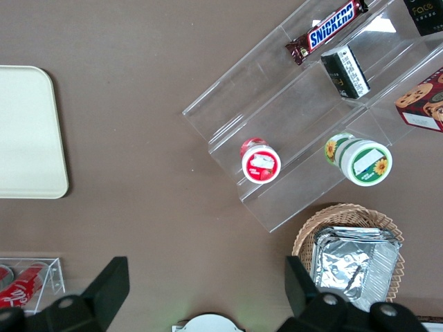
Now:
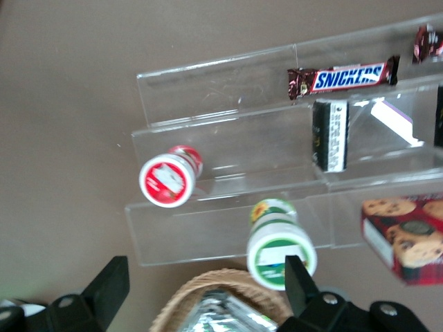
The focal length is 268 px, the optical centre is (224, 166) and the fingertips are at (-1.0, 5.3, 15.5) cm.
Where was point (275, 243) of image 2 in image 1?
[359, 156]
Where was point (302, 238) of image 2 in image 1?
[373, 144]
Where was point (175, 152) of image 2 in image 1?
[250, 145]
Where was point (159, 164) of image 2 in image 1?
[252, 156]
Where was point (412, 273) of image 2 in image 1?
out of view
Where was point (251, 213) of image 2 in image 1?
[326, 153]
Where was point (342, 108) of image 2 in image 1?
[346, 51]
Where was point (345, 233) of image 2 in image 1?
[393, 131]
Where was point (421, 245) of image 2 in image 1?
out of view
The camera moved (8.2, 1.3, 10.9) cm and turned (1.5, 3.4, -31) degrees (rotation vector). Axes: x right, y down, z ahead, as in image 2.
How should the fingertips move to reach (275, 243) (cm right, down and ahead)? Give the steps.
Same point in image 1: (359, 156)
Lens distortion: small
Without the rotation = (359, 156) rotated by (-1.5, -3.4, 31) degrees = (325, 228)
Disparity in x = 325 - 275 = 50 px
Pixels from centre = 325 - 224 = 101 px
Depth = (focal length * move right - pixels from centre * move ahead) / disparity = (268 * 8.2 - 101 * 10.9) / 50 = (2197.6 - 1100.9) / 50 = 1096.7 / 50 = 21.9 cm
Right of the camera = (x - centre x) * depth / focal length = (275 - 224) * 21.9 / 268 = 4.2 cm
Down from the camera = (y - centre y) * depth / focal length = (243 - 166) * 21.9 / 268 = 6.3 cm
From the fingertips = (right, down, depth) - fingertips = (4.2, 6.3, 21.9) - (-1.0, 5.3, 15.5) = (5.2, 1.0, 6.4) cm
If I closed now, would that point be between the fingertips? no
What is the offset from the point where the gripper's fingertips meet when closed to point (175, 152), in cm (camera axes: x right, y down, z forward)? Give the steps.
Same point in image 1: (250, 145)
Lens distortion: small
Without the rotation = (250, 145) rotated by (-1.5, -3.4, 31) degrees = (240, 164)
Disparity in x = 240 - 175 = 65 px
Pixels from centre = 240 - 224 = 16 px
Depth = (focal length * move right - pixels from centre * move ahead) / disparity = (268 * 8.2 - 16 * 10.9) / 65 = (2197.6 - 174.4) / 65 = 2023.2 / 65 = 31.1 cm
Right of the camera = (x - centre x) * depth / focal length = (175 - 224) * 31.1 / 268 = -5.7 cm
Down from the camera = (y - centre y) * depth / focal length = (152 - 166) * 31.1 / 268 = -1.6 cm
From the fingertips = (right, down, depth) - fingertips = (-5.7, -1.6, 31.1) - (-1.0, 5.3, 15.5) = (-4.7, -6.9, 15.6) cm
If I closed now, would that point be between the fingertips? no
